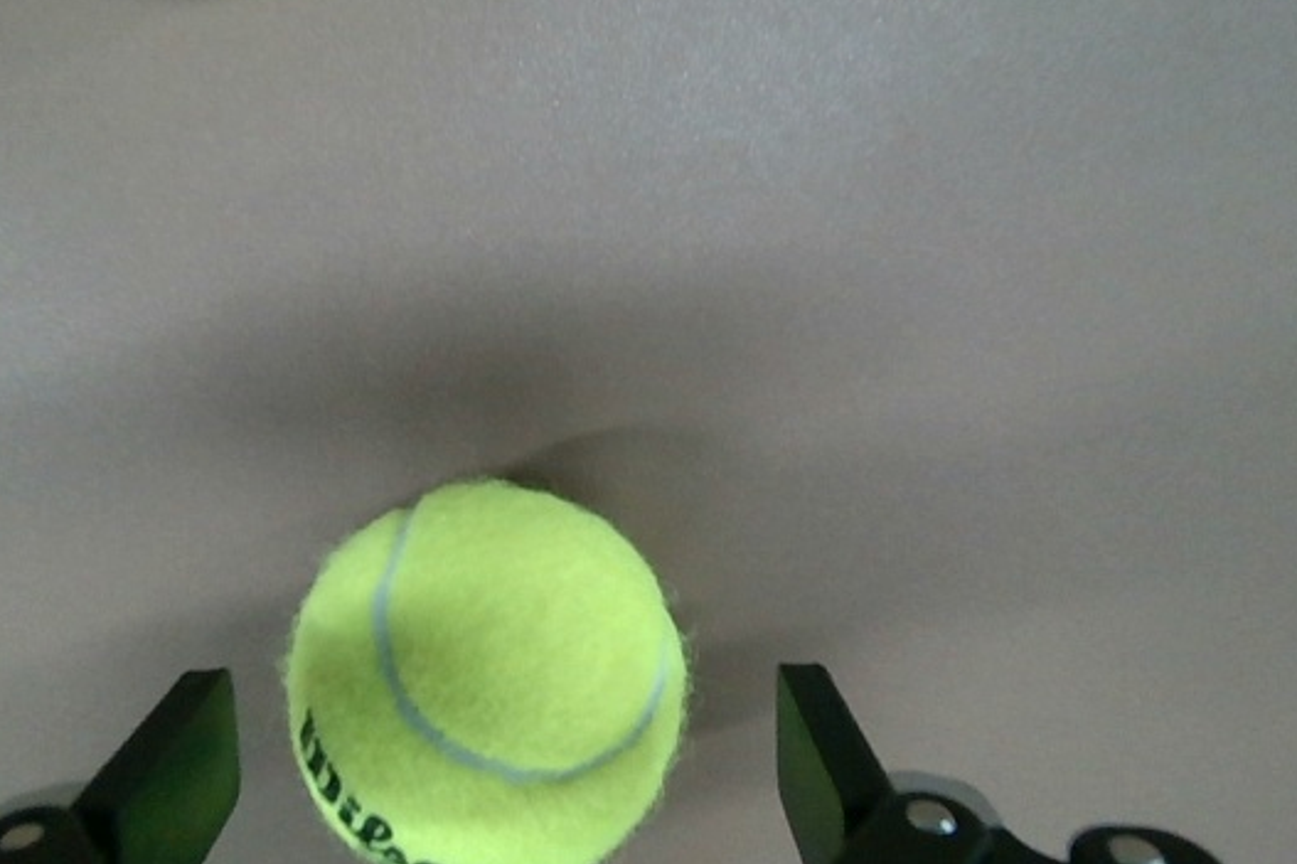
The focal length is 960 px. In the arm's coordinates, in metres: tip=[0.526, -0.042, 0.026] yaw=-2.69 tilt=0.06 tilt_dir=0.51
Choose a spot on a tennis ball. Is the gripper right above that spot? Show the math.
Tennis ball: at (490, 680)
Where the gripper would land: (506, 687)
Error right in the picture ≈ 0.001 m
Error up in the picture ≈ 0.013 m
Picture right, in the arm's axes = (cos(yaw), sin(yaw)) = (cos(-2.69), sin(-2.69)) = (-0.900, -0.436)
Picture up, in the arm's axes = (-sin(yaw), cos(yaw)) = (0.436, -0.900)
Move = error right · picture right + error up · picture up = 0.001 · (-0.900, -0.436) + 0.013 · (0.436, -0.900) = (0.005, -0.012) m
Target = tip + move = (0.526, -0.042) + (0.005, -0.012) = (0.531, -0.054) m
Length of the move = √(0.005² + (-0.012)²) = 0.013 m
Lined up (within 0.02 m)? 0.013 < 0.02, so yes
